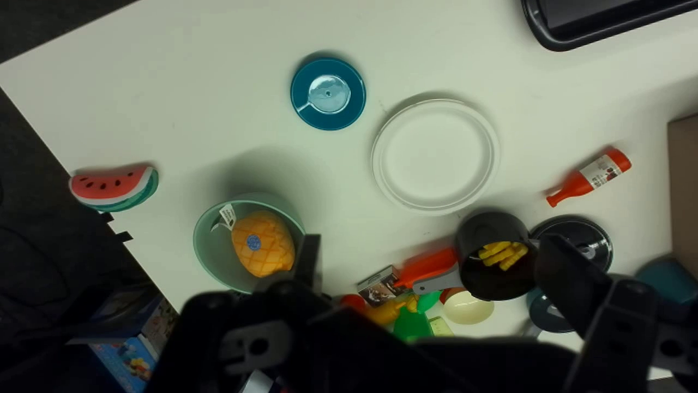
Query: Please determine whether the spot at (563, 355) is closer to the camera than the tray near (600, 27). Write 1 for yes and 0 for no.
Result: 1
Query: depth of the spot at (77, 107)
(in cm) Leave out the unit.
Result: 55.9
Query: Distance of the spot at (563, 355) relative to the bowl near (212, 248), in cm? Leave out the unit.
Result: 55.8
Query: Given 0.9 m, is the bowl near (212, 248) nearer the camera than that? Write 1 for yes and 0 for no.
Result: 1
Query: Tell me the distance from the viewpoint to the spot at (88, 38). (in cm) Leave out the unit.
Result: 50.9
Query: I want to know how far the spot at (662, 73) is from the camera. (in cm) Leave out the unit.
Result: 49.2
